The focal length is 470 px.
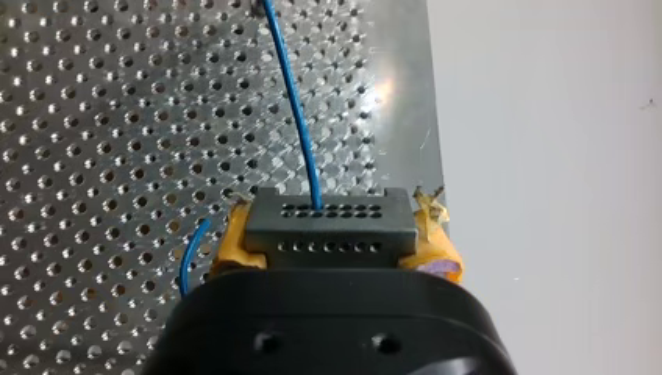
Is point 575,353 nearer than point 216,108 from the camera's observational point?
No

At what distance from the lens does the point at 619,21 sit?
1.467ft

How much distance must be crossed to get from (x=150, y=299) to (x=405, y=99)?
0.834 feet

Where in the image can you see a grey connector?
[331, 224]

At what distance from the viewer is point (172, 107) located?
0.357 m

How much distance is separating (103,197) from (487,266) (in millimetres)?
318

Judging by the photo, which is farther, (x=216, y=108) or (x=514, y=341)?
(x=514, y=341)

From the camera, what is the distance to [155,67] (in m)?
0.356

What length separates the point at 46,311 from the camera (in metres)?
0.336

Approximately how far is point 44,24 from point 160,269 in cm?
19.7

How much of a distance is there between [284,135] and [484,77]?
19.0 cm

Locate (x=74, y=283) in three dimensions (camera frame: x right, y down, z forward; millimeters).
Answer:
(-187, 60, 341)

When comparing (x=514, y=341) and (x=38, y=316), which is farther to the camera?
(x=514, y=341)

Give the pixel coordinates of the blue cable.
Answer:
[292, 100]

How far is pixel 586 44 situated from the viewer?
1.445ft

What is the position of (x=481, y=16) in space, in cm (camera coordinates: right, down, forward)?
(13.2, -16.4, 42.0)

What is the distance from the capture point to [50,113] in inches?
13.50

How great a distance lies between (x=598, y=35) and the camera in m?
0.443

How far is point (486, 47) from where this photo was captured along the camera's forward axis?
0.420 meters
